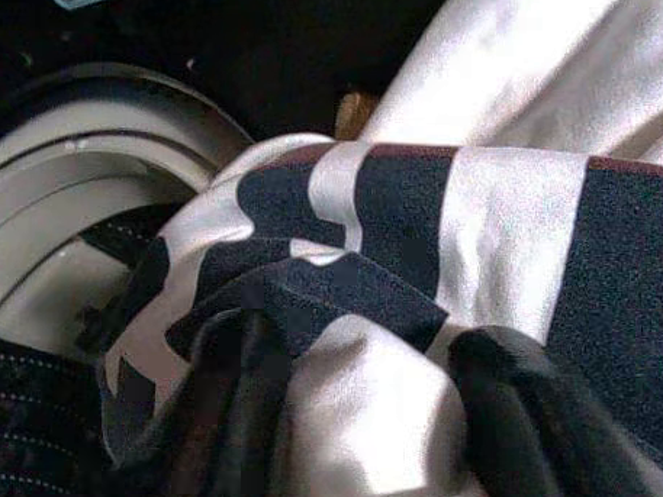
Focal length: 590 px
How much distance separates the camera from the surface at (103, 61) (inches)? About 12 in.
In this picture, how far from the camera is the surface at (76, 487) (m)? Looks like 0.53 m.
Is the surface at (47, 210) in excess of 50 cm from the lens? no
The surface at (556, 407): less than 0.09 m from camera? yes
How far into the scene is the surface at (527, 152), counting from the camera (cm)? Maybe 12 cm.
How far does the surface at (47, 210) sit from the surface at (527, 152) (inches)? approx 14 in
